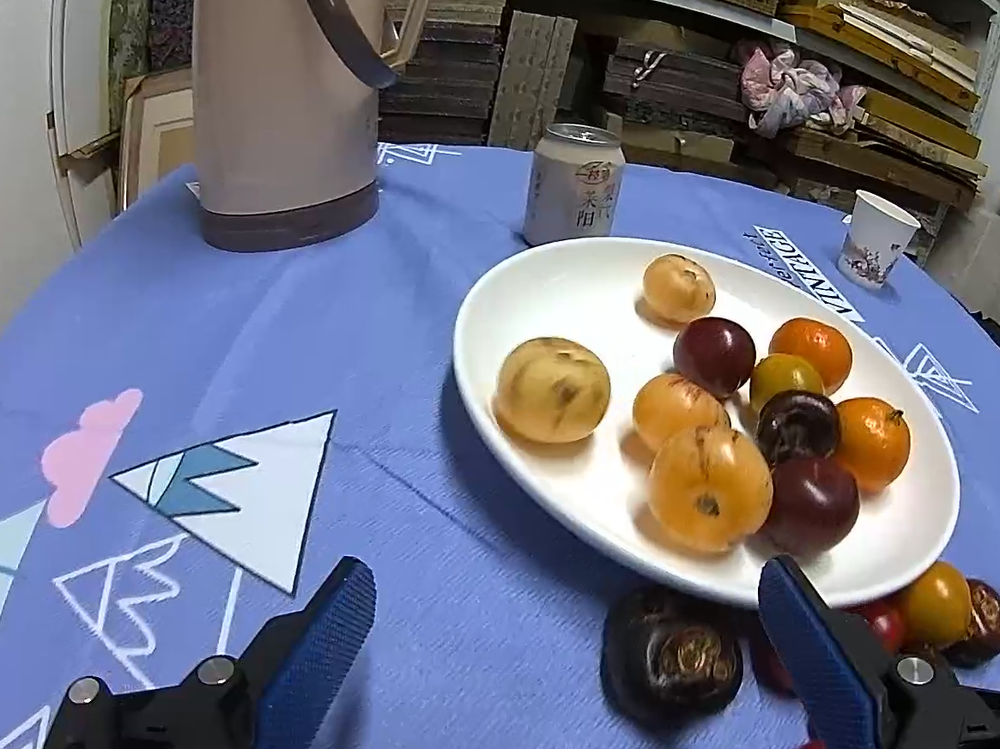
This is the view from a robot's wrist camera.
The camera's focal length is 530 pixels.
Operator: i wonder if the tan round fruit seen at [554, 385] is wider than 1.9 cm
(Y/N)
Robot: Y
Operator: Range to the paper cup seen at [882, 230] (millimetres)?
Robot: 413
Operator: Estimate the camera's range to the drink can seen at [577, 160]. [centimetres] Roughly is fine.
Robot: 32
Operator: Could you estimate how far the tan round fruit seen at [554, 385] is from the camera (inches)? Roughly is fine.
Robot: 7
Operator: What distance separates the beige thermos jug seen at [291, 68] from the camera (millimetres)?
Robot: 250
